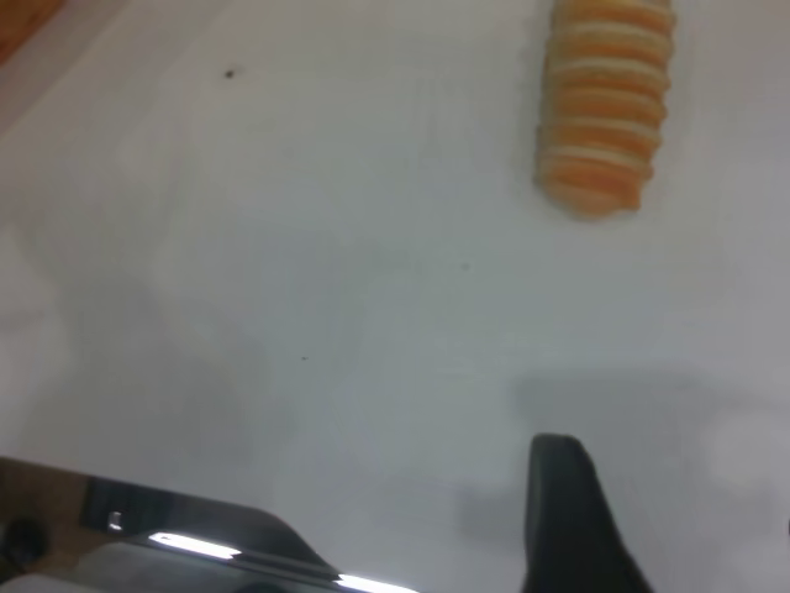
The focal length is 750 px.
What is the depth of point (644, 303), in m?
0.401
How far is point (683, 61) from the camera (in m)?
0.413
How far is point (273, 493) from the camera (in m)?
0.413
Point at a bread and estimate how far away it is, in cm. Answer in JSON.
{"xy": [604, 98], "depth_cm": 37.3}
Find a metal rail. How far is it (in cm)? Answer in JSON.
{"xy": [195, 541], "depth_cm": 41.6}
